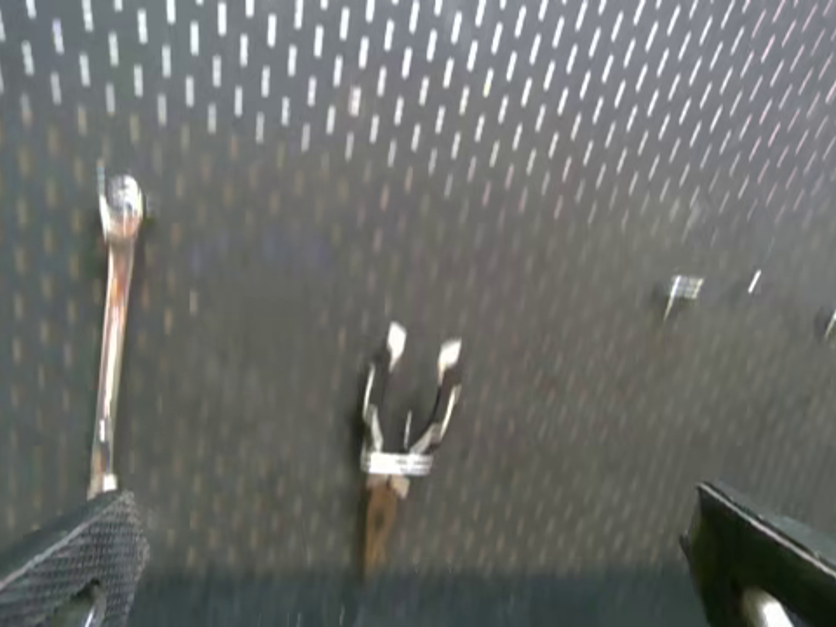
(1) Which way is the wrench from the fingertips, left or right, and how far?
Solution: Just about 6.6in left.
(2) how far forward along the approach axis is the wrench relative to the finger tips
Solution: 8.8in in the pointing direction.
